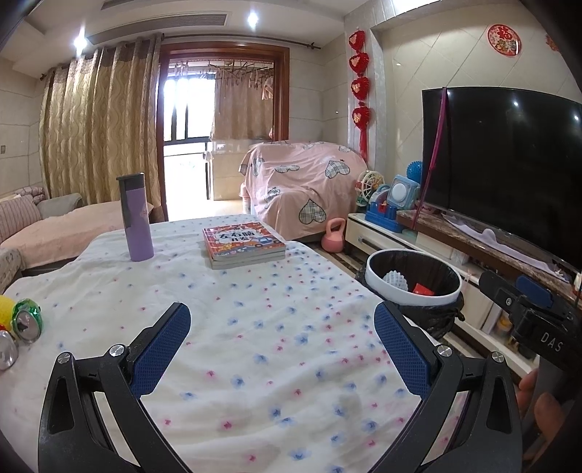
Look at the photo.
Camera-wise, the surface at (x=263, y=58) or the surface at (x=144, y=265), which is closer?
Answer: The surface at (x=144, y=265) sits closer.
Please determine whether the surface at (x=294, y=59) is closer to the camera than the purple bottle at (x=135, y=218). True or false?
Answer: false
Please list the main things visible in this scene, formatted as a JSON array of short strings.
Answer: ["table with a patterned white cover", "tall purple and dark grey cylinder", "flat box with a colourful top", "large television", "black basin with a white rim", "curtains", "doorway", "red hanging decorations", "pink cover with heart-shaped designs", "sofa", "black gripper fingers"]
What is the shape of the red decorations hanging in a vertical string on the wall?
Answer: The upper decorations in the string are heart-shaped.
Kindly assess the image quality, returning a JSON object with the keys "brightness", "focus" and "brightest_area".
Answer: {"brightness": "well lit", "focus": "mostly sharp", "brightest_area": "the doorway and the ceiling lights"}
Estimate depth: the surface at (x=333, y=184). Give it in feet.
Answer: Roughly 5.2 feet from the viewpoint.
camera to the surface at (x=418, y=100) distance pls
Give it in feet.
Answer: About 3.7 feet from the camera.
